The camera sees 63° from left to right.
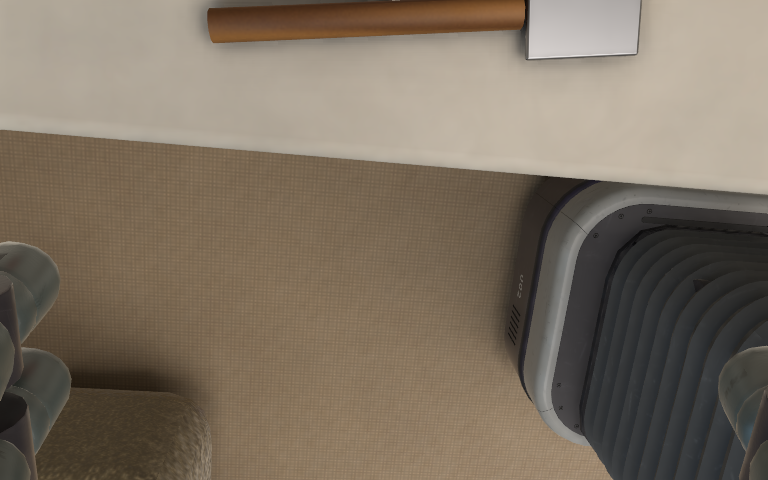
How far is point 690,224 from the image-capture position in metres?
0.982

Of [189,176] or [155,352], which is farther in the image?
[155,352]

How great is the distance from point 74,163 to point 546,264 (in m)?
0.870

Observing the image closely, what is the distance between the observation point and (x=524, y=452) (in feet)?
4.581

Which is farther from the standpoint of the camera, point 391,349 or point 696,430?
point 391,349

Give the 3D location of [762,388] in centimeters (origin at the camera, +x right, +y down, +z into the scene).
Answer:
(6.8, 2.7, 11.1)

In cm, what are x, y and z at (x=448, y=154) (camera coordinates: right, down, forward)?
(3.9, -5.2, 37.6)

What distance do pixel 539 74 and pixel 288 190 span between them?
2.843 ft

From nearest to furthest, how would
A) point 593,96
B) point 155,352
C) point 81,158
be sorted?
point 593,96, point 81,158, point 155,352

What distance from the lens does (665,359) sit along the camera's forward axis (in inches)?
32.73

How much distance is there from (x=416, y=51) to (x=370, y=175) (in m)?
0.833

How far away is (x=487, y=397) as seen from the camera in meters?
1.348

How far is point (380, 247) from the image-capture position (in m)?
1.232

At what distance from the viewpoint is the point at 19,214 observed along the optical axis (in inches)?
46.00

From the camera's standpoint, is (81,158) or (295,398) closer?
(81,158)

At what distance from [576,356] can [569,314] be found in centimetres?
7.9

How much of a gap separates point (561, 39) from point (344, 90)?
12.5cm

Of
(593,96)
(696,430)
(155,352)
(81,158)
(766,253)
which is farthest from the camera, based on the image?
(155,352)

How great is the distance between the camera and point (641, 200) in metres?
0.968

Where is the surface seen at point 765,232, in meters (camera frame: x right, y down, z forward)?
(0.610, -0.012, 0.995)

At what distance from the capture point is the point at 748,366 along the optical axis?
4.68 inches

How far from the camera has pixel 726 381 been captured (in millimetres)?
122

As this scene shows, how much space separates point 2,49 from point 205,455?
0.941 metres
